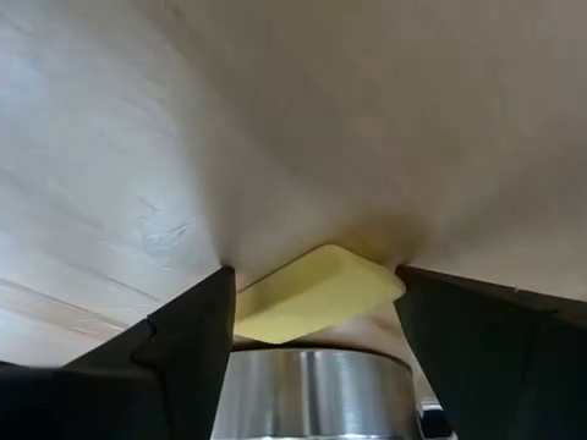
Q: in the end effector's frame, how should the end effector translate to align with the small yellow block at (x=314, y=293)? In centimeters, please. Format: JSON Use signs: + is right and down. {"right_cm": -0.2, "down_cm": 0.1}
